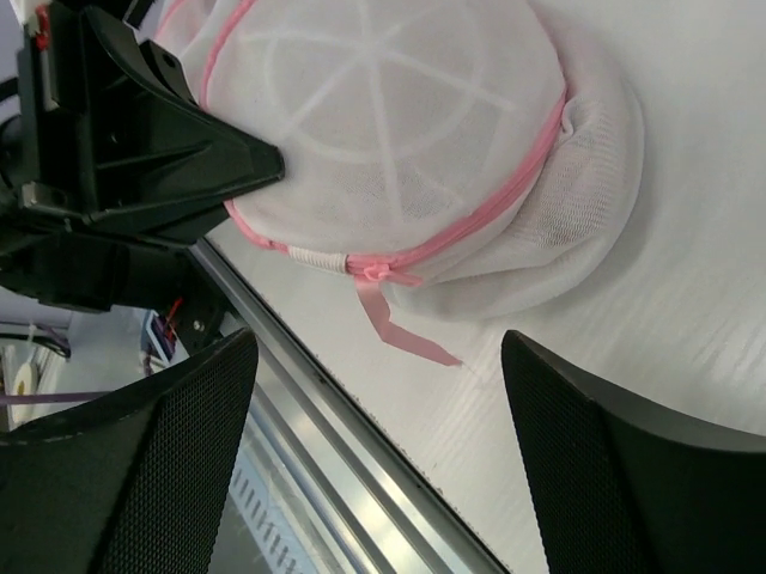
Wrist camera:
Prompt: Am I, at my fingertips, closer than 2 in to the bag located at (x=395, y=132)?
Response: no

